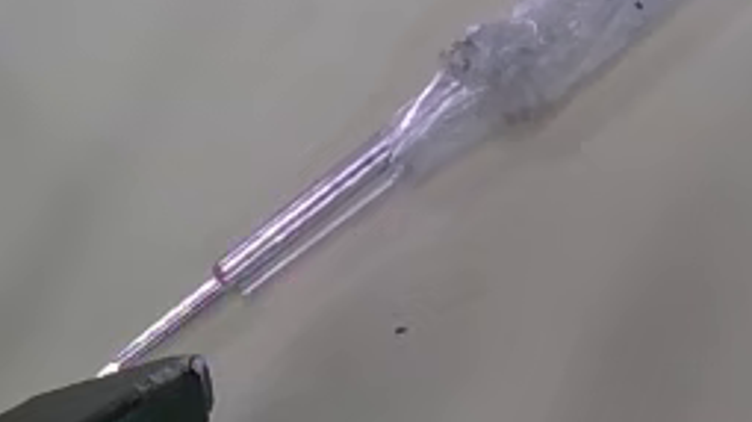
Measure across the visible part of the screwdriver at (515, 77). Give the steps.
Real size ≈ 1.4 cm
Edges: (476, 27), (545, 116)
Size in pixels = √((545 − 476)² + (116 − 27)²) = 113 px
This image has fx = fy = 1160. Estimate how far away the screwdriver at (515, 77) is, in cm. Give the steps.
Distance = focal length × real size / size in pixels = 1160 × 1.4 / 113 = 14.4 cm
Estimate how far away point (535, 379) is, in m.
0.14
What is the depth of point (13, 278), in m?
0.14
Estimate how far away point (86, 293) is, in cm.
14.1
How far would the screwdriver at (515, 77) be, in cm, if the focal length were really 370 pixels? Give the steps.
Distance = focal length × real size / size in pixels = 370 × 1.4 / 113 = 4.6 cm
